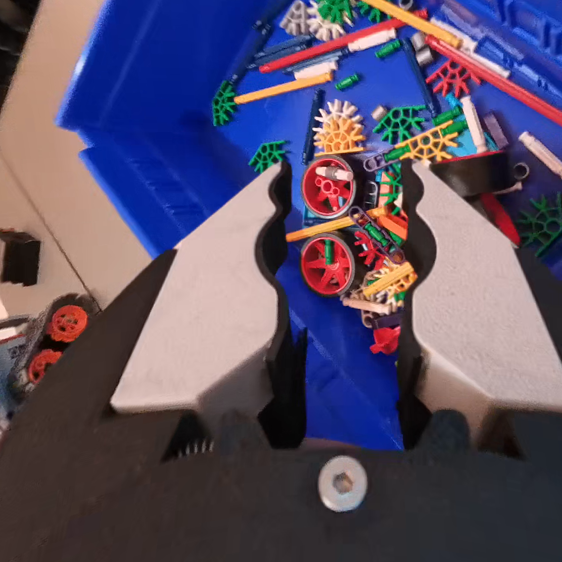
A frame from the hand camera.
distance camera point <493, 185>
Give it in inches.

about 6.9 inches

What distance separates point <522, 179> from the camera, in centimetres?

about 19.9 centimetres

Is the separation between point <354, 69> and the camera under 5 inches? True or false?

false

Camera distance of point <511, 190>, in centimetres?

about 20.0 centimetres

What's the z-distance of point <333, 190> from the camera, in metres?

about 0.251 metres

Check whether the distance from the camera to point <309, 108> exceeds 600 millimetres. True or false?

false

